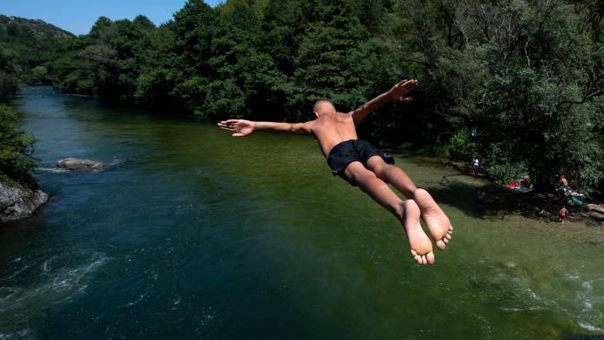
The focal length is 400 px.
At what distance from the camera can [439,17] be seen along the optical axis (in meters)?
26.1

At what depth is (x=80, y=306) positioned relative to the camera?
10089 mm

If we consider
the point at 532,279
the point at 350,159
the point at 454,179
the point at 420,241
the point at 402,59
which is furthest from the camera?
the point at 402,59

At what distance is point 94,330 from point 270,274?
15.4 ft

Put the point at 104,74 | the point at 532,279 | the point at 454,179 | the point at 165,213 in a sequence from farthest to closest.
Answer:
the point at 104,74, the point at 454,179, the point at 165,213, the point at 532,279

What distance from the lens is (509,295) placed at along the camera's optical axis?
35.4 ft

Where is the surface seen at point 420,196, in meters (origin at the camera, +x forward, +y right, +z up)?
(4.31, 1.26, -0.28)

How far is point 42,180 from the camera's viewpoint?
2039cm

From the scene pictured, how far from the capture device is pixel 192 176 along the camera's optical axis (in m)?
21.6

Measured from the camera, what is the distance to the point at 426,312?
10006mm

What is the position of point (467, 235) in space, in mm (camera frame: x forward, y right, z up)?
(14533, 5899, -2341)

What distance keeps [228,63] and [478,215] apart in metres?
37.2

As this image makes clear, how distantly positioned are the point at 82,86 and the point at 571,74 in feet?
257

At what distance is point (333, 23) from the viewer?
36.6m

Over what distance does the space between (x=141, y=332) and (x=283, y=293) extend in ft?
11.9

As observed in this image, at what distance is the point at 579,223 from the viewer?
1585cm

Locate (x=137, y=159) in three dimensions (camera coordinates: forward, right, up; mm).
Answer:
(25311, -10415, 690)

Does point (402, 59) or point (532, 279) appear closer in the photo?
point (532, 279)

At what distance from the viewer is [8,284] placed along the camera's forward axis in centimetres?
1093

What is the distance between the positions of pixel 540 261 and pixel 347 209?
7056mm

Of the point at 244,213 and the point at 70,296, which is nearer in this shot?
the point at 70,296

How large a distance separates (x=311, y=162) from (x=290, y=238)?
11.5m

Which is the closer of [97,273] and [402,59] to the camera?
[97,273]
